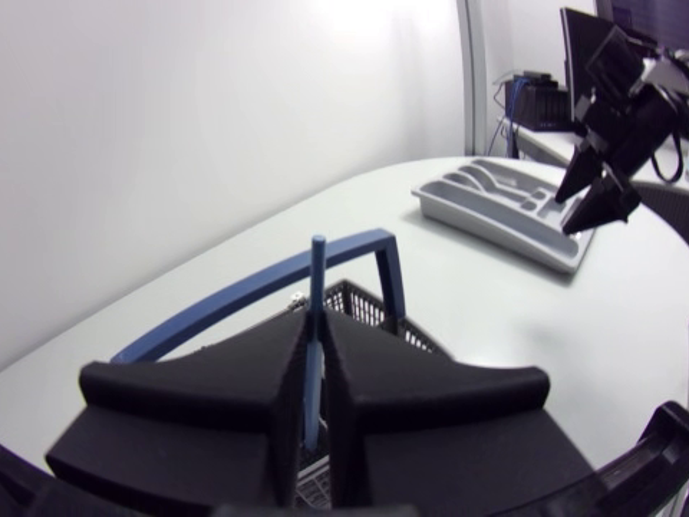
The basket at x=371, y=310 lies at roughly 32.3 cm from the camera.
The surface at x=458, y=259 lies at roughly 52.9 cm from the camera.
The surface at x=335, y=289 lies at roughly 33.0 cm from the camera.
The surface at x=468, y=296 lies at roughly 45.4 cm from the camera.
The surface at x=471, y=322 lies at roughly 41.3 cm from the camera.
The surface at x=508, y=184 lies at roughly 72.3 cm from the camera.
